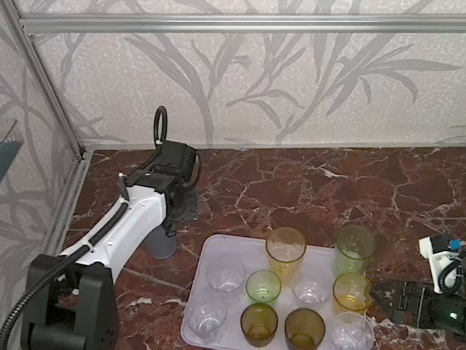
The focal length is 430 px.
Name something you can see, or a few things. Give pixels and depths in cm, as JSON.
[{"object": "clear cup behind blue", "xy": [207, 321], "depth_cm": 90.8}, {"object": "clear cup", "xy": [313, 291], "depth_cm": 94.6}, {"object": "clear faceted cup", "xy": [223, 280], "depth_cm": 95.8}]
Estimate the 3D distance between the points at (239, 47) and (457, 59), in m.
0.549
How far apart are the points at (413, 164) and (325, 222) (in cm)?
33.4
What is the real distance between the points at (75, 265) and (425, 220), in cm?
86.0
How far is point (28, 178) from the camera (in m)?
1.046
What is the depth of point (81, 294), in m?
0.477
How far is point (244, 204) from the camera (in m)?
1.116
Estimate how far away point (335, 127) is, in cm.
124.0
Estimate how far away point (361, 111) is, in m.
1.200
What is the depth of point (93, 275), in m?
0.479
